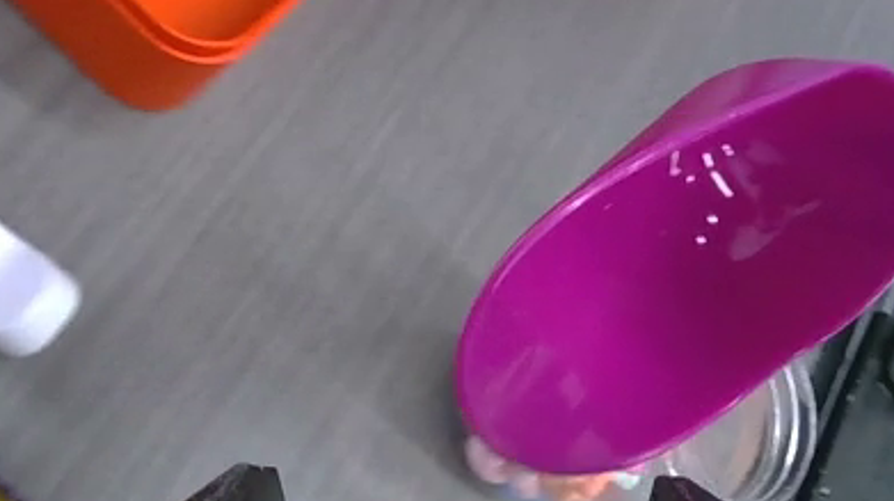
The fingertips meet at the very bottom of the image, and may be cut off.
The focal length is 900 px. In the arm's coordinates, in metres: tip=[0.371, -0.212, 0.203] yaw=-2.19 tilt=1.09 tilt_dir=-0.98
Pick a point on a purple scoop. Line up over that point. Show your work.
Purple scoop: pixel (767, 209)
Going straight down, the gripper lands at: (153, 473)
Error right in the picture ~ 0.073 m
Error up in the picture ~ 0.057 m
Picture right, in the arm's axes = (cos(yaw), sin(yaw)) = (cos(-2.19), sin(-2.19)) = (-0.580, -0.814)
Picture up, in the arm's axes = (-sin(yaw), cos(yaw)) = (0.814, -0.580)
Move = error right * picture right + error up * picture up = 0.073 * (-0.580, -0.814) + 0.057 * (0.814, -0.580) = (0.004, -0.092) m
New position = tip + move = (0.371, -0.212) + (0.004, -0.092) = (0.375, -0.304) m
Length of the move = sqrt(0.004**2 + (-0.092)**2) = 0.092 m
Already lined up (within 0.02 m)? 0.092 >= 0.02, so no
